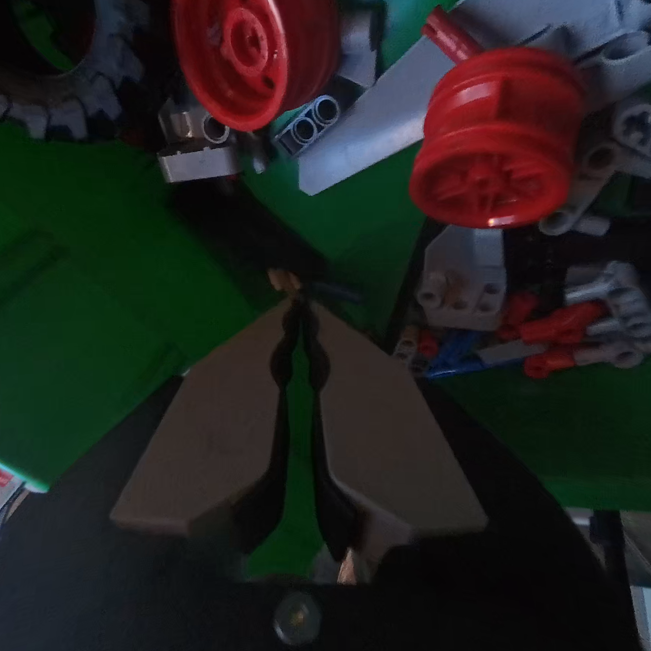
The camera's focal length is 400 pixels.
Question: I'm wondering how far the green bin at [34, 277] is from the spot at pixel [333, 345]. Use a full sentence.
Answer: The green bin at [34, 277] lies at a distance from the spot at pixel [333, 345] of about 8.1 cm.

Question: I'm wondering how far the spot at pixel [322, 566] is from the spot at pixel [233, 423]. Use a full sentence.
Answer: The spot at pixel [322, 566] lies at a distance from the spot at pixel [233, 423] of about 10.6 cm.

Question: I'm wondering how far the spot at pixel [433, 13] is from the spot at pixel [521, 397]. Use a full sentence.
Answer: The spot at pixel [433, 13] lies at a distance from the spot at pixel [521, 397] of about 11.5 cm.

